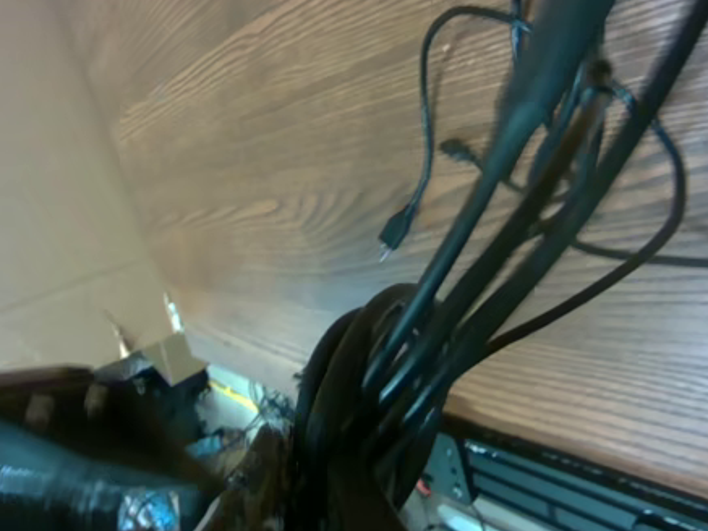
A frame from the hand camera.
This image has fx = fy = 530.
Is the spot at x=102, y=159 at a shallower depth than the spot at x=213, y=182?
nope
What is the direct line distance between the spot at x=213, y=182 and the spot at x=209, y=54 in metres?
0.156 m
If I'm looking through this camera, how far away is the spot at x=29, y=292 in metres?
0.791 m
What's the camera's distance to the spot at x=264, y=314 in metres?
0.654 m
